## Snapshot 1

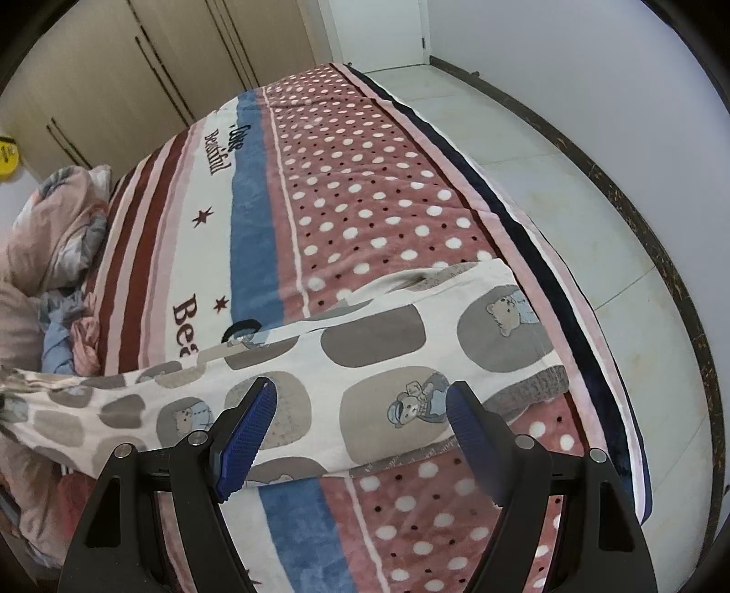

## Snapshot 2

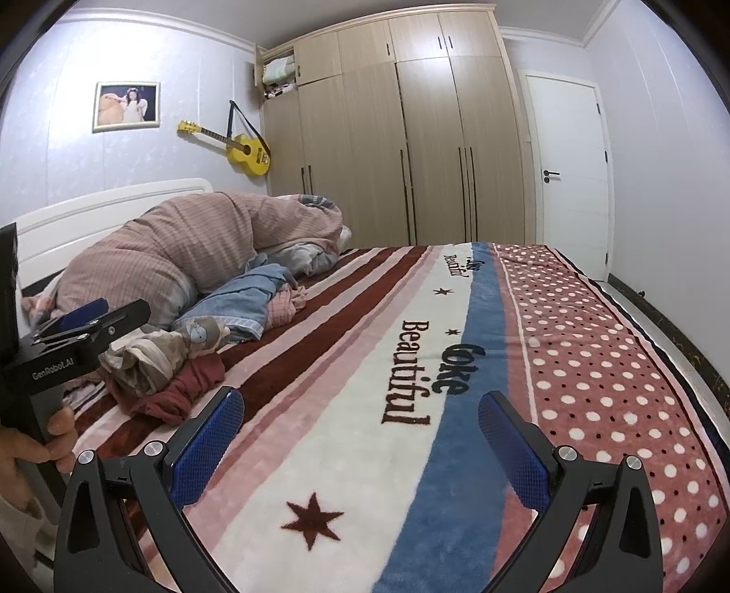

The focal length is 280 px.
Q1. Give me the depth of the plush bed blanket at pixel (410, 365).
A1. around 407 mm

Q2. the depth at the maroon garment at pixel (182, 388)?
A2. around 330 mm

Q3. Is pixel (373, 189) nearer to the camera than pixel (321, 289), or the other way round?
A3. pixel (321, 289)

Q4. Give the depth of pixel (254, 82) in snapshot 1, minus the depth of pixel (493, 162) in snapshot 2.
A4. -423 mm

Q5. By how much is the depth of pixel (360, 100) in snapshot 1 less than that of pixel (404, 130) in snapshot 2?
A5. 1199 mm

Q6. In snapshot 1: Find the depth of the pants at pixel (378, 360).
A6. around 280 mm

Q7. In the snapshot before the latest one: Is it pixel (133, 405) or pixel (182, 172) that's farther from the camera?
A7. pixel (182, 172)

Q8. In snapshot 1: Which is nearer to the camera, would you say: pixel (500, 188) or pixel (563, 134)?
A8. pixel (500, 188)

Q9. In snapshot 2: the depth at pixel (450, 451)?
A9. around 242 mm

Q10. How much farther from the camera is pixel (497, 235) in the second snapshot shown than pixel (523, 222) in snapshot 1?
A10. 1464 mm

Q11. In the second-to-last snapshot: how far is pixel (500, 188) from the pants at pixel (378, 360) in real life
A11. around 348 mm

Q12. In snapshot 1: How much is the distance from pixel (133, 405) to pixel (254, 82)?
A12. around 1775 mm

